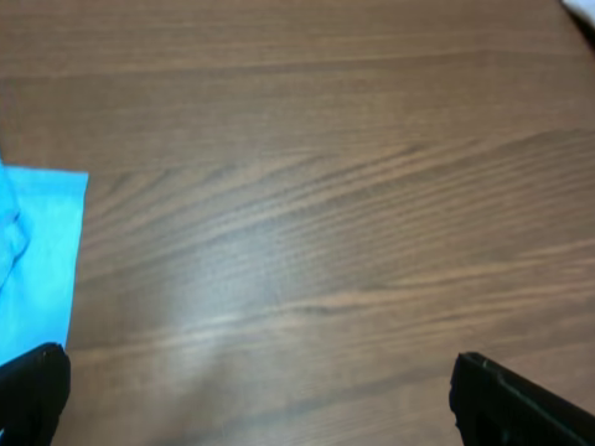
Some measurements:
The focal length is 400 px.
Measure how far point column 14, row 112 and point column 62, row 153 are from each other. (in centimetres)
Close to 4.9 cm.
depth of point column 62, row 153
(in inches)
Point column 62, row 153 sits about 11.4 in away.
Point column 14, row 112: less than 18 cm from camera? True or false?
false
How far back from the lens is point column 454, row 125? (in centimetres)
Approximately 41.3 cm.
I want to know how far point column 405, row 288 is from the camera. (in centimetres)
About 35.1 cm from the camera.
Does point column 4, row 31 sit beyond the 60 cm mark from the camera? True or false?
false
